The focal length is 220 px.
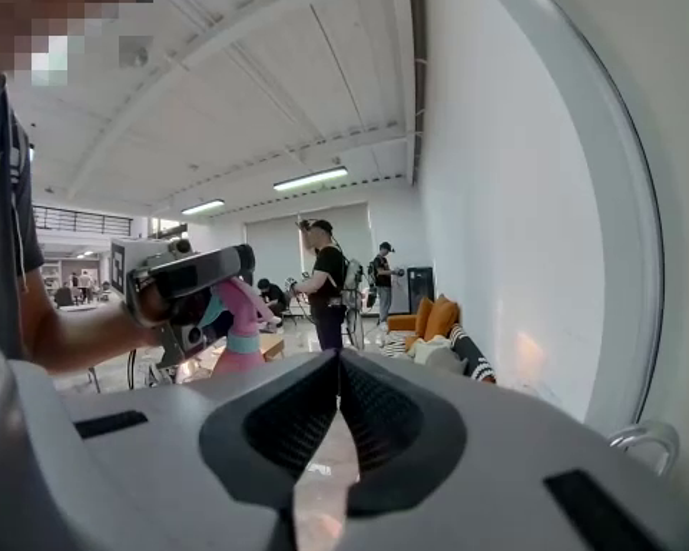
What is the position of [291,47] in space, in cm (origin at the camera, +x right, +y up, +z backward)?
(-39.3, 164.1, -103.4)

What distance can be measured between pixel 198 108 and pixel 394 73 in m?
1.904

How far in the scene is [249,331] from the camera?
0.210m

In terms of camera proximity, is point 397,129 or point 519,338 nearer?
point 519,338

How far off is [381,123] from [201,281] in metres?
2.751

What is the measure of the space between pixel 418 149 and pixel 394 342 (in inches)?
101.35

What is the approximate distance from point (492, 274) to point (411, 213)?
317.9 cm

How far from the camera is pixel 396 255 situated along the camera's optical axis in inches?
156.88

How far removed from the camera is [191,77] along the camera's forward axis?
1083 mm

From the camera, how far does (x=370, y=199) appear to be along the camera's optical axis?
13.059ft

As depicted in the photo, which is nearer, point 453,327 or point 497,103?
point 497,103

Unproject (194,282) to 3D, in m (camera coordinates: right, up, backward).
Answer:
(-0.142, -0.011, -0.182)

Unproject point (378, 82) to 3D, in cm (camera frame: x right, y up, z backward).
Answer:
(32.5, 174.1, -148.6)

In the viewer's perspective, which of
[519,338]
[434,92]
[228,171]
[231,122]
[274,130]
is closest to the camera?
[519,338]

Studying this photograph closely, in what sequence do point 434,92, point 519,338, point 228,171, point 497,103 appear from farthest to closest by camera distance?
1. point 228,171
2. point 434,92
3. point 519,338
4. point 497,103

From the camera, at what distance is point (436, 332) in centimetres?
169.3

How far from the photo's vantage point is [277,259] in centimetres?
448.5

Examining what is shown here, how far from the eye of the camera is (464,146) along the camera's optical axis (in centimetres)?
95.8

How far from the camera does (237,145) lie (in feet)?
7.445

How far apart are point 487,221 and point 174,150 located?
133.01 inches

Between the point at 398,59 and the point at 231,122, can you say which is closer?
the point at 398,59

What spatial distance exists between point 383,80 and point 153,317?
2274 mm

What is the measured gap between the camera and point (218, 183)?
304.2 cm
